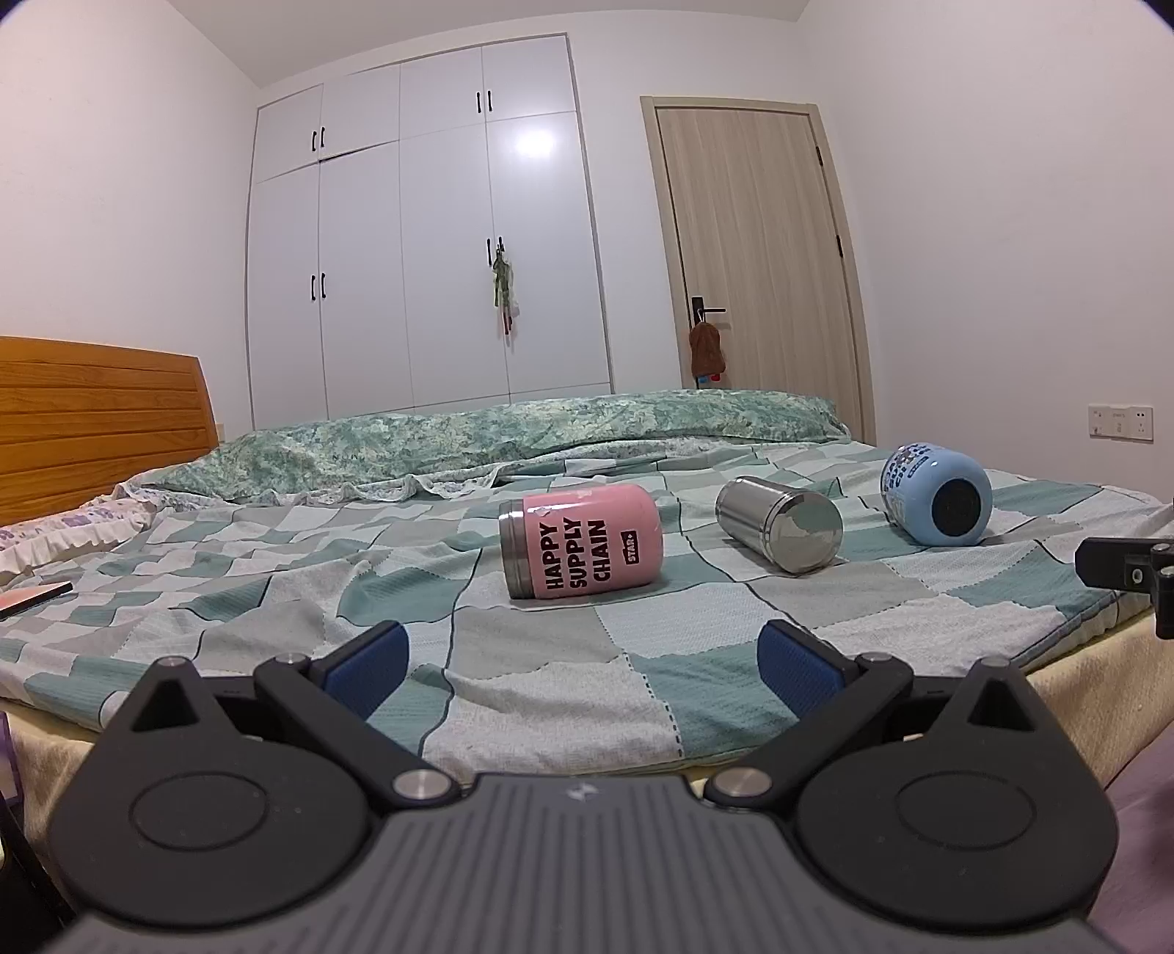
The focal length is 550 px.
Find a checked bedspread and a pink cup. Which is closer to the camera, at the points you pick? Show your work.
Checked bedspread: pixel (514, 661), depth ~ 29.1 cm
Pink cup: pixel (584, 541), depth ~ 38.6 cm
Depths: 29.1 < 38.6
Answer: checked bedspread
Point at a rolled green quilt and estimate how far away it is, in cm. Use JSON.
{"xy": [514, 441], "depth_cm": 115.7}
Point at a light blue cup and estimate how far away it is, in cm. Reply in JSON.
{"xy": [938, 496], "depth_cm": 36.3}
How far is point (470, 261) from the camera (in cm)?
223.1
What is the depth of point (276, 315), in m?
2.244
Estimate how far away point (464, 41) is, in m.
2.059
